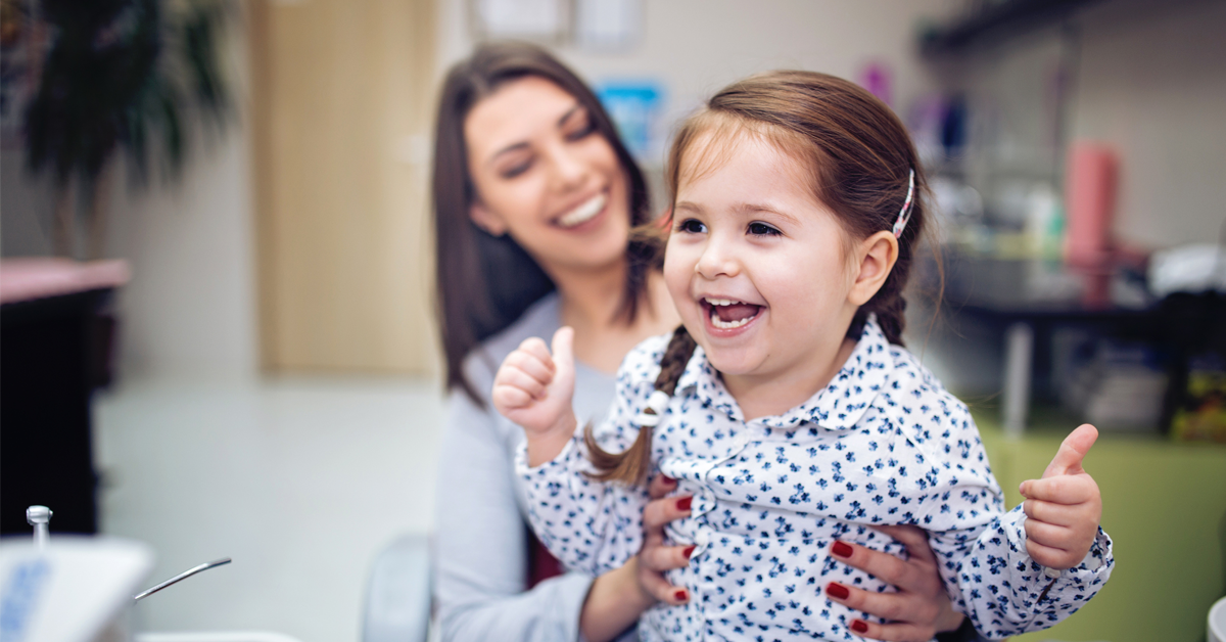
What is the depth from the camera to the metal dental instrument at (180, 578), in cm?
52.7
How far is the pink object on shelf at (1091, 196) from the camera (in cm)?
193.8
